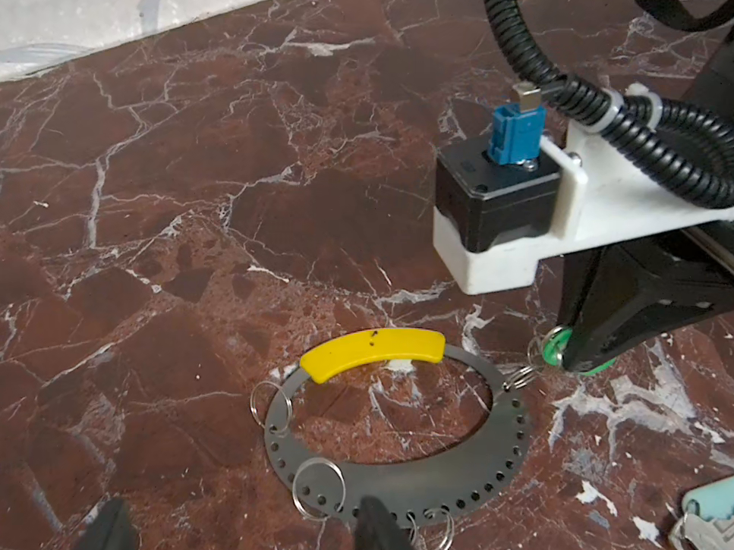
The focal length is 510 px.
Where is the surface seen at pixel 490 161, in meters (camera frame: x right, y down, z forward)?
(0.039, -0.037, 0.186)

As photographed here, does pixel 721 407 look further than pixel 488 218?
Yes

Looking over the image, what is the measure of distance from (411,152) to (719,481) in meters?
0.24

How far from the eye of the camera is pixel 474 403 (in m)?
0.29

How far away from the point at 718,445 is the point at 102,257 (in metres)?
0.35

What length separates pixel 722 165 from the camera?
0.657ft

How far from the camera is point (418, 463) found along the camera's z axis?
27.1 centimetres

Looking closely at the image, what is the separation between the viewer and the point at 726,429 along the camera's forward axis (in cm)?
31.5

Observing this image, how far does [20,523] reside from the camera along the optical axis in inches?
8.42

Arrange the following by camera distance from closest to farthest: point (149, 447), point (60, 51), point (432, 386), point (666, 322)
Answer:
point (149, 447) < point (666, 322) < point (432, 386) < point (60, 51)

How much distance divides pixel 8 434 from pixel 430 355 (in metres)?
0.23

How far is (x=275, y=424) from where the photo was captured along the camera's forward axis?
0.27 meters

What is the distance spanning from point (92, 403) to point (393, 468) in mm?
157

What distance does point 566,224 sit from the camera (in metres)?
0.19

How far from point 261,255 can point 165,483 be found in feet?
0.46

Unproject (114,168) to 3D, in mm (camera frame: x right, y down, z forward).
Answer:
(-186, -74, 344)

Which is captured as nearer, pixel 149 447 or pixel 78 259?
pixel 149 447

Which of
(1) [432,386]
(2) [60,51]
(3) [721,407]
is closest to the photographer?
(1) [432,386]

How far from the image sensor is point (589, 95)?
6.93 inches

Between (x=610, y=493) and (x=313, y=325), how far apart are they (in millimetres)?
158

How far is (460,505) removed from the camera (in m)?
0.27

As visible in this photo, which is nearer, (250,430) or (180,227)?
(250,430)

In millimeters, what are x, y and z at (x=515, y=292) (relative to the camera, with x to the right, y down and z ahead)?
(85, 8, 341)
